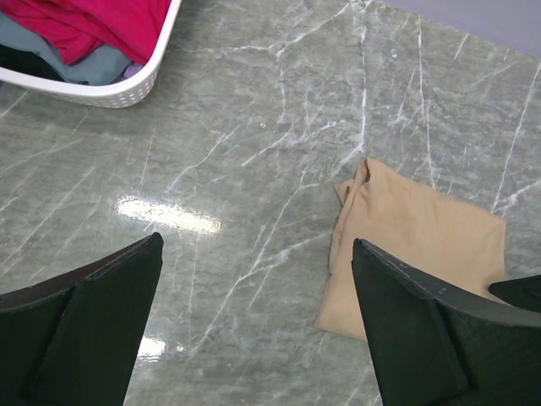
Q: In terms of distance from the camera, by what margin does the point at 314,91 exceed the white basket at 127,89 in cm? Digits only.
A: 13.6
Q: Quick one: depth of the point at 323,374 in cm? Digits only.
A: 41.5
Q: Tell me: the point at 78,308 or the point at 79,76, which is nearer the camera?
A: point at 78,308
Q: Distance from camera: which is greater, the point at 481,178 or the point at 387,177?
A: point at 481,178
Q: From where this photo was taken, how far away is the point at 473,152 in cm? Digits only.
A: 51.8
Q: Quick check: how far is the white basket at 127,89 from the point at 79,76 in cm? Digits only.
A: 8.6
